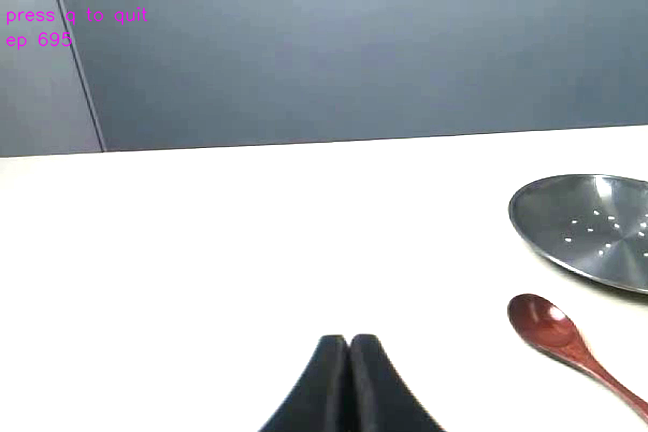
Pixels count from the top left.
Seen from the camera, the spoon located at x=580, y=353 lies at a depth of 35 cm.
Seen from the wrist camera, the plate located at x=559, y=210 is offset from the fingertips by 21 cm right.
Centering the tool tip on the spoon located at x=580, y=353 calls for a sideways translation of 16 cm right.
